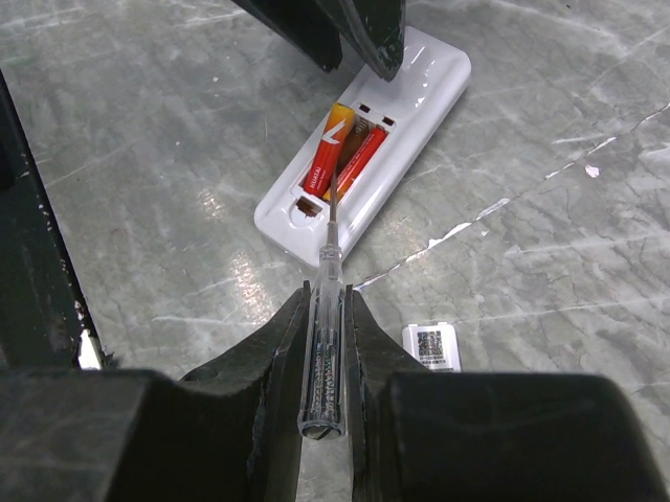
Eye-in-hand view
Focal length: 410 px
Prompt: ok so pixel (x=223, y=184) and pixel (x=52, y=404), which one is further away from the camera in this shot
Response: pixel (x=223, y=184)

Prompt: Is it pixel (x=612, y=294) or pixel (x=112, y=261) that's closer to the camera?
Response: pixel (x=612, y=294)

Prompt: How far into the scene is pixel (x=612, y=155), counting from the camera?
Response: 19.9 centimetres

Prompt: distance from camera to pixel (x=196, y=41)?
Response: 24.8 centimetres

Prompt: Can you estimate how far pixel (x=112, y=261) is from pixel (x=52, y=404)?
Response: 21.1 centimetres

Prompt: Find the distance between pixel (x=133, y=471) and the camera.
Response: 3.2 centimetres

